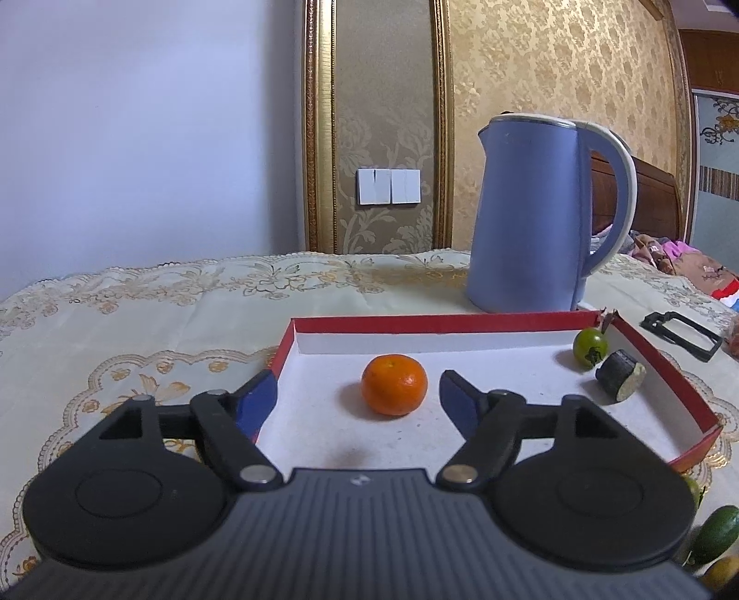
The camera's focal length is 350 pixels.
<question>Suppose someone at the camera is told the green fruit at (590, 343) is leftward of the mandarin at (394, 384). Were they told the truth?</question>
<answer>No.</answer>
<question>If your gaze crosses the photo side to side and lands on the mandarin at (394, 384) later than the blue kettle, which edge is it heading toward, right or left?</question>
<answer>Left.</answer>
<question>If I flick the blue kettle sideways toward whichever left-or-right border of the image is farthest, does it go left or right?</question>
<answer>Left.</answer>
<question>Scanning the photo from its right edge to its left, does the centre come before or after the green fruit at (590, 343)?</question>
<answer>After.</answer>
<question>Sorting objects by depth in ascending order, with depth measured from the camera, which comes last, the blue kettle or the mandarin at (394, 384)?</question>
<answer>The blue kettle.</answer>
